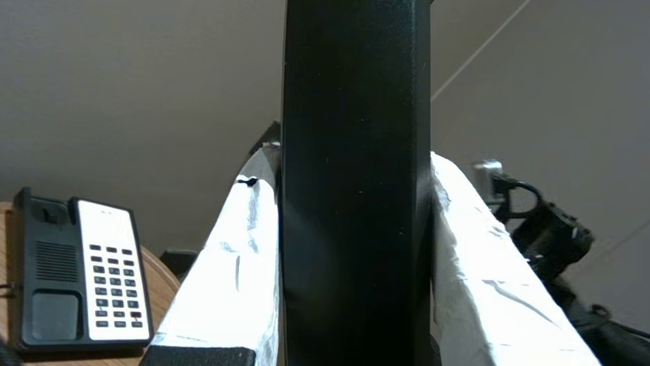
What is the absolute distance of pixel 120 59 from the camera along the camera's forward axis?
2.061ft

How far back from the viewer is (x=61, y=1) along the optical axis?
0.53m

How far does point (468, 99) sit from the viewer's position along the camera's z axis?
108.8 centimetres

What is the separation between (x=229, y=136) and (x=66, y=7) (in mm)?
365

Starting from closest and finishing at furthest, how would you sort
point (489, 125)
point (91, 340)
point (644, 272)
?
1. point (91, 340)
2. point (644, 272)
3. point (489, 125)

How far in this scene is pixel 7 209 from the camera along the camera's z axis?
56.6 centimetres

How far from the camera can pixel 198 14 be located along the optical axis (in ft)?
2.13

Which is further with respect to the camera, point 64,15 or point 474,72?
point 474,72

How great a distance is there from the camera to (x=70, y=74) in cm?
60.0

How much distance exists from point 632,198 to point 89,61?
37.46 inches

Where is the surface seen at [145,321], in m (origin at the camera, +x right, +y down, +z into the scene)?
(-0.234, 0.181, 0.567)

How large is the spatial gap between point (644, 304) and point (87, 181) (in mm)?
1000

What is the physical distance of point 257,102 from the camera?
83.4 centimetres

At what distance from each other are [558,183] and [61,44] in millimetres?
921

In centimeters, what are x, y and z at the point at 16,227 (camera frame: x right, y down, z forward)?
(-38.5, 5.6, 53.5)

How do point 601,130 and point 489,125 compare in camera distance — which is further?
point 489,125

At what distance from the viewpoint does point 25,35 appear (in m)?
0.54

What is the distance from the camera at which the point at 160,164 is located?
31.76 inches

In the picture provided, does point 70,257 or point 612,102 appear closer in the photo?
point 70,257

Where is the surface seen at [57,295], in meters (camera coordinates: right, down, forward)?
(-0.315, 0.132, 0.505)

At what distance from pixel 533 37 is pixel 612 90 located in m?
0.21

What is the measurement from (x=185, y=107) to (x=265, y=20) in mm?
199

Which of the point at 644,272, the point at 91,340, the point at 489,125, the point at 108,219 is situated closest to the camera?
the point at 91,340
